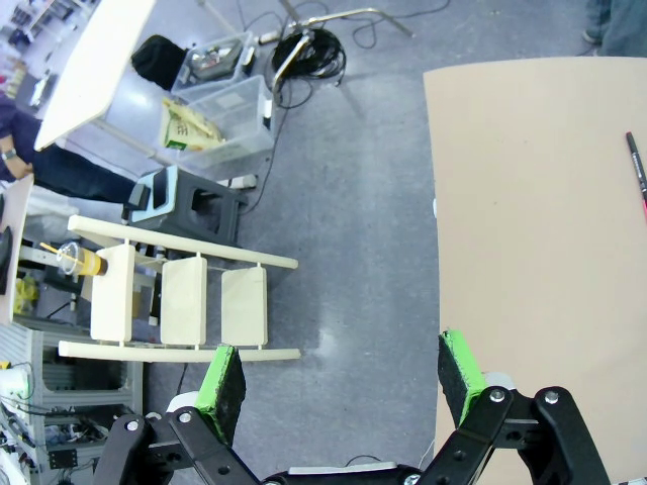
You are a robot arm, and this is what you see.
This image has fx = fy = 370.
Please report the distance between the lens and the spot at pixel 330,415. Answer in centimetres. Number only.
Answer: 132.5
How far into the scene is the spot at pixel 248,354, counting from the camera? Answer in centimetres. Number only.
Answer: 128.0
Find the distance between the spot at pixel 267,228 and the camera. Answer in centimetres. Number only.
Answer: 164.5
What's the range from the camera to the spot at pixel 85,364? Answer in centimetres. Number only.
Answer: 170.0
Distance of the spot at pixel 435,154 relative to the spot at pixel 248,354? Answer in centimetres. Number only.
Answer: 104.9
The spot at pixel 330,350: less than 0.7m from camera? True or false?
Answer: False
